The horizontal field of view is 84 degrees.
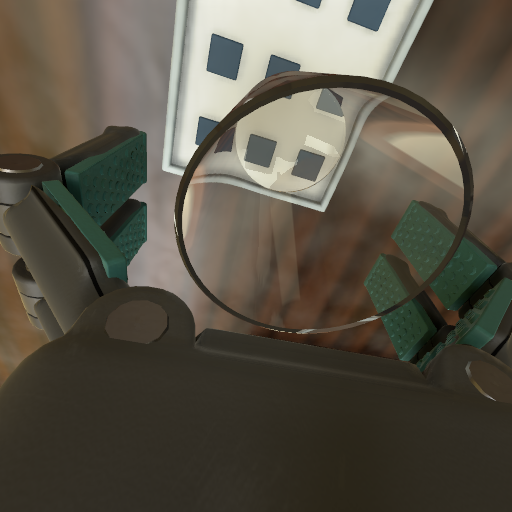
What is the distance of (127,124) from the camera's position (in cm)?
17.0

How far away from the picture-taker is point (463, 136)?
0.17 m

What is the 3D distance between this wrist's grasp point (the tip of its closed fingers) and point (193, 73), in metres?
0.09

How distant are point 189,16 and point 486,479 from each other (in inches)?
7.13

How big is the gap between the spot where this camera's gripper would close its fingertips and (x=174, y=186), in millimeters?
96

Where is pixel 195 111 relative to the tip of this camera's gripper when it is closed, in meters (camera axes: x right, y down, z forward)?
(-0.042, -0.064, 0.030)

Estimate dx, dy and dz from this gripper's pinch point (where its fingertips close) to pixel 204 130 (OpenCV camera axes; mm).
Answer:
(-37, -56, 34)

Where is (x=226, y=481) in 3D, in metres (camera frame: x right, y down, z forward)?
(-0.003, 0.021, 0.026)

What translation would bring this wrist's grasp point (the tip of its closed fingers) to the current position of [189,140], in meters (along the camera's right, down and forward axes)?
(-0.047, -0.052, 0.039)

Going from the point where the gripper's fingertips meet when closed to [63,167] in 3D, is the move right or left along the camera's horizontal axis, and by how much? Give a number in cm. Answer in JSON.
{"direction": "left", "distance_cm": 5.9}

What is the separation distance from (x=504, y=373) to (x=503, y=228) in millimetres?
213

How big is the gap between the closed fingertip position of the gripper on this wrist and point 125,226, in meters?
0.06

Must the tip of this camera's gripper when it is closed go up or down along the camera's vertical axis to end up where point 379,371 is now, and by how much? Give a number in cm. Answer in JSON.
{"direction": "down", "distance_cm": 3.5}

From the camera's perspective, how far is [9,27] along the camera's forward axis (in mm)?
144

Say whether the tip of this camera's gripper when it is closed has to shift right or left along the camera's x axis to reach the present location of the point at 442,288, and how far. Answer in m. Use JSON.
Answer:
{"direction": "right", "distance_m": 0.056}

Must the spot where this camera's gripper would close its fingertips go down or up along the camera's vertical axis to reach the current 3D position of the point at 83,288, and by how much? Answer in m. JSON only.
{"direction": "down", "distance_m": 0.022}

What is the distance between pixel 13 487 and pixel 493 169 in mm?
243

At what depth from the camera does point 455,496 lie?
2.9cm

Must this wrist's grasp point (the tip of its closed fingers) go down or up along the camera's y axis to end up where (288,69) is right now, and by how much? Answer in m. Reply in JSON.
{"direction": "up", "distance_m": 0.078}

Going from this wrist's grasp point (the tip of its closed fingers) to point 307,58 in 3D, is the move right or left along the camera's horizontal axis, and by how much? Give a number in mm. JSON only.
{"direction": "right", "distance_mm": 18}
